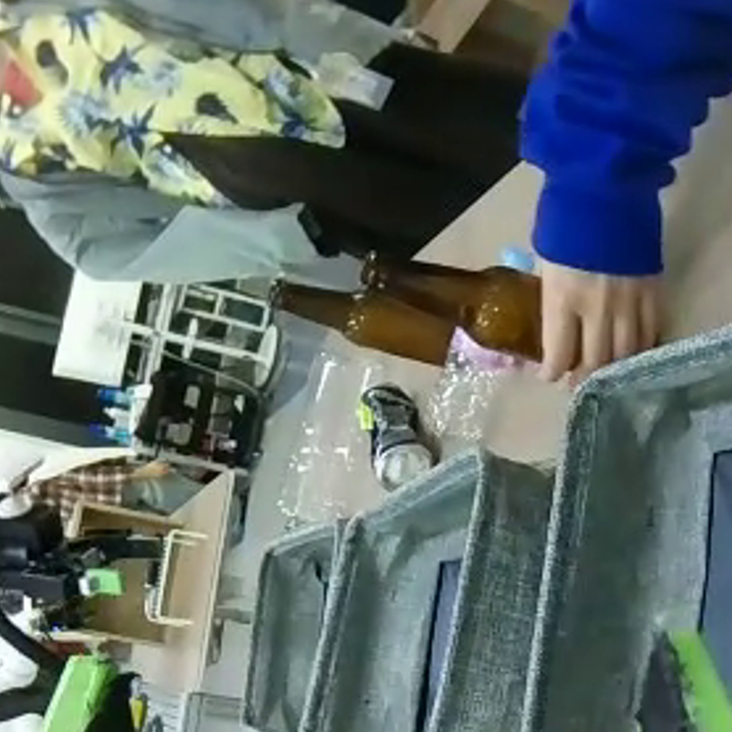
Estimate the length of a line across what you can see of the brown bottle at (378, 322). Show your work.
Real size ≈ 16.3 cm
Opposite edges: (275, 297), (449, 340)
Size in pixels = sqrt((449 - 275)^2 + (340 - 297)^2) = 179 px
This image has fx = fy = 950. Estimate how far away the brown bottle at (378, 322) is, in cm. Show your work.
Depth = focal length * real size / size in pixels = 950 * 16.3 / 179 = 86.5 cm
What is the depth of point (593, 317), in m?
0.576
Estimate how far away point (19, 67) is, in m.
1.480
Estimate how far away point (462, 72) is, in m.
1.554
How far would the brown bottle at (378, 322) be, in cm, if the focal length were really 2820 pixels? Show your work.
Depth = focal length * real size / size in pixels = 2820 * 16.3 / 179 = 256.8 cm
